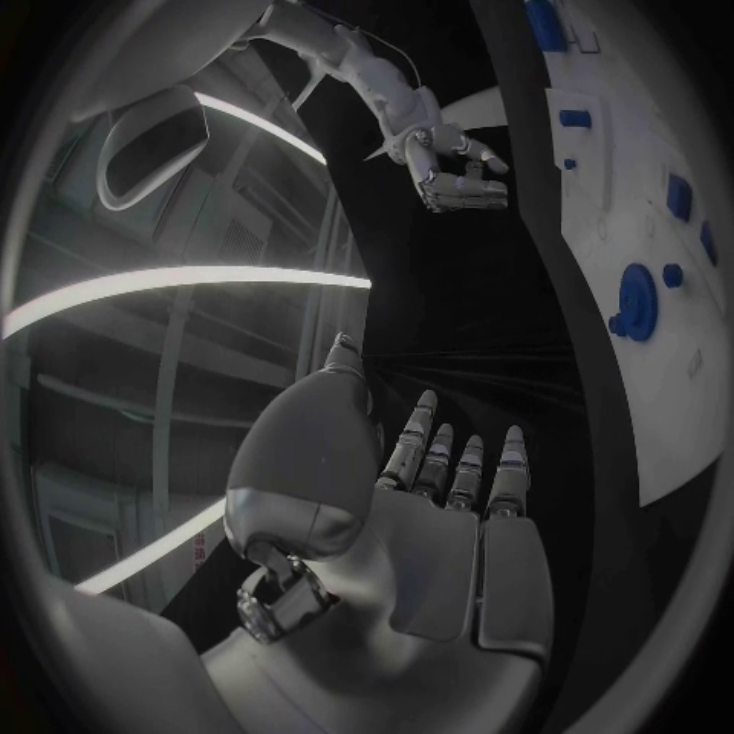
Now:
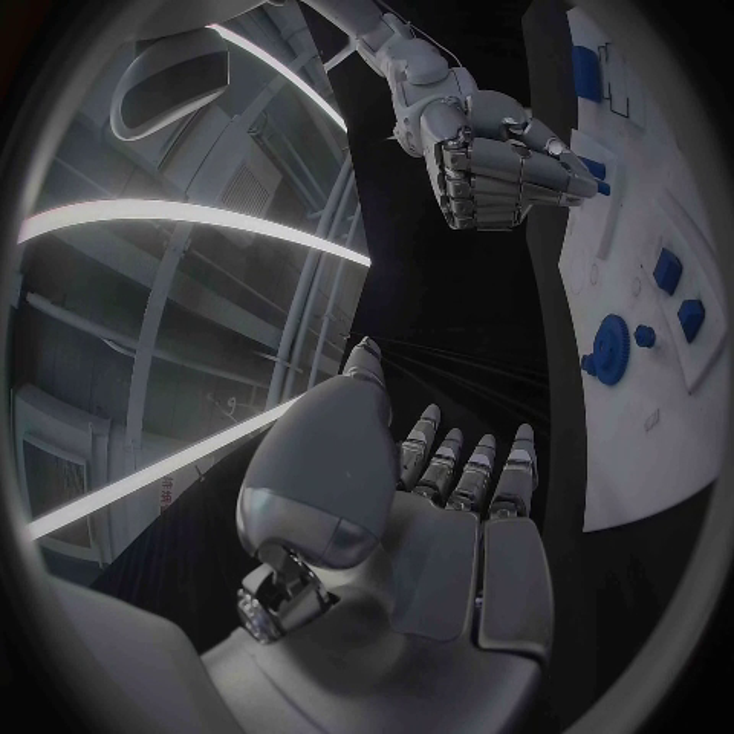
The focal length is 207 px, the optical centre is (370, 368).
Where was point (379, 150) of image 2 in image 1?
[360, 172]
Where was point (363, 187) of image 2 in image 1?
[350, 213]
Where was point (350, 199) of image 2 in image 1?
[341, 228]
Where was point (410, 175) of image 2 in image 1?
[394, 188]
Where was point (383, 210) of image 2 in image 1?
[374, 229]
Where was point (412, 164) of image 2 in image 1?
[394, 177]
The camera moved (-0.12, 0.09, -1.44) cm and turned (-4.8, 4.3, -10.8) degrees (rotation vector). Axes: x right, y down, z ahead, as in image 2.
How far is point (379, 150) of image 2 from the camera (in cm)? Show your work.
In image 1: (360, 172)
Lens distortion: too large to triangulate
Depth ≈ 119.1 cm
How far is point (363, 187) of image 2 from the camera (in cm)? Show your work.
In image 1: (350, 213)
Lens distortion: too large to triangulate
Depth ≈ 144.5 cm
